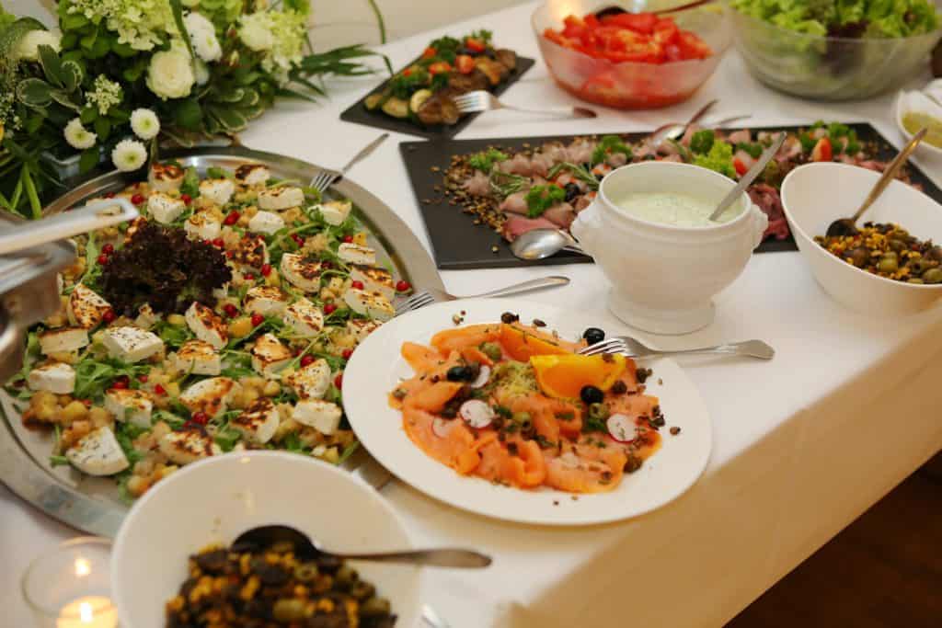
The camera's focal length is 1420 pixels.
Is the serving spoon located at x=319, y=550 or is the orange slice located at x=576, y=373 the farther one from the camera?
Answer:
The orange slice
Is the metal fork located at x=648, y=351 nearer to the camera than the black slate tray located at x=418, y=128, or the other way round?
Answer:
The metal fork
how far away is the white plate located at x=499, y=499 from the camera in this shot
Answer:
4 feet
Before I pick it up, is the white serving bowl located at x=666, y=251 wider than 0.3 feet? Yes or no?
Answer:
Yes
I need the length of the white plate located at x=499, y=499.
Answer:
1 foot
